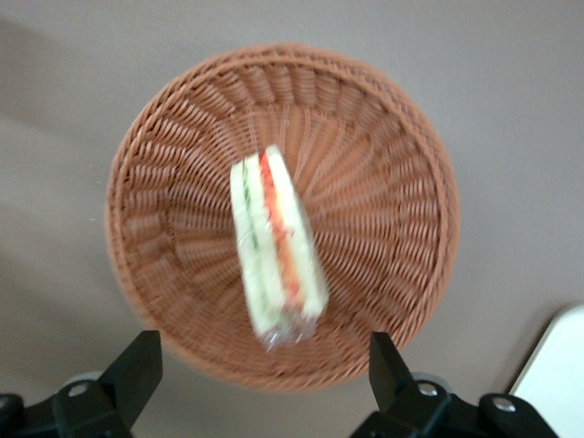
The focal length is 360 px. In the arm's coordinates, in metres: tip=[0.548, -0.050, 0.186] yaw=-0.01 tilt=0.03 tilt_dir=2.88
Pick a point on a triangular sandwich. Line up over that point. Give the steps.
Triangular sandwich: pixel (273, 246)
Where the gripper would land: (278, 286)
Error right in the image ≈ -0.004 m
Error up in the image ≈ 0.023 m
Image right, in the arm's axes = (cos(yaw), sin(yaw)) = (cos(-0.01), sin(-0.01)) = (1.000, -0.010)
Image up, in the arm's axes = (-sin(yaw), cos(yaw)) = (0.010, 1.000)
Move = error right * image right + error up * image up = -0.004 * (1.000, -0.010) + 0.023 * (0.010, 1.000) = (-0.004, 0.023) m
Target = tip + move = (0.548, -0.050) + (-0.004, 0.023) = (0.544, -0.027) m
Length of the move = sqrt((-0.004)^2 + 0.023^2) = 0.023 m
Already lined up (within 0.02 m)? 0.023 >= 0.02, so no
